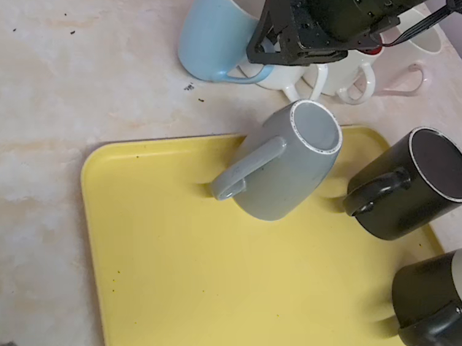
If you extend the line from the black mug at (414,184) through the grey mug at (283,161) beyond the grey mug at (283,161), does it keep heading left or right horizontally?
a: left
b: right
a: left

Scanning the picture left to right like English text, which would you reach first, the black mug at (414,184) or the grey mug at (283,161)?
a: the black mug
b: the grey mug
b: the grey mug

